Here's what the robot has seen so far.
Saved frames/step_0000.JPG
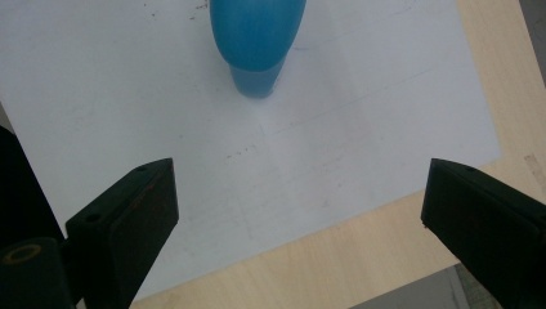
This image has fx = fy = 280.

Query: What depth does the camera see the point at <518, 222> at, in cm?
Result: 6.2 centimetres.
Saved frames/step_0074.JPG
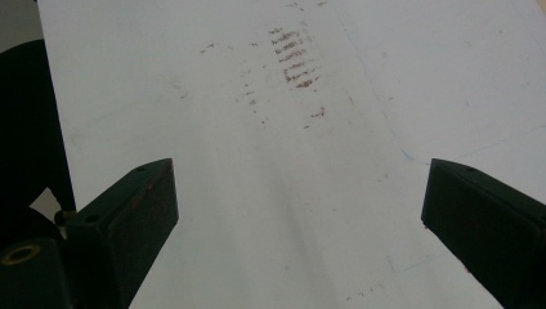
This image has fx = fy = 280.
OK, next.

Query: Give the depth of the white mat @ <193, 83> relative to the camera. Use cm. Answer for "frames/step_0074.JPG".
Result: 27.8 centimetres.
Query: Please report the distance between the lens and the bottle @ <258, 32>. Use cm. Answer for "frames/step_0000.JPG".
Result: 15.1 centimetres.
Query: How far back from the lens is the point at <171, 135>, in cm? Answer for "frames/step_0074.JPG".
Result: 26.7 centimetres.
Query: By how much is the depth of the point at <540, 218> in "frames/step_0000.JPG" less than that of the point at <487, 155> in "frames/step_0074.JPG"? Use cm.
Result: 20.1 centimetres.
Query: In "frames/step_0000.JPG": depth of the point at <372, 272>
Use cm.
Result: 33.0 centimetres.
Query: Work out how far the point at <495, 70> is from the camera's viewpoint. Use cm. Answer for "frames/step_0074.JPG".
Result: 28.0 centimetres.
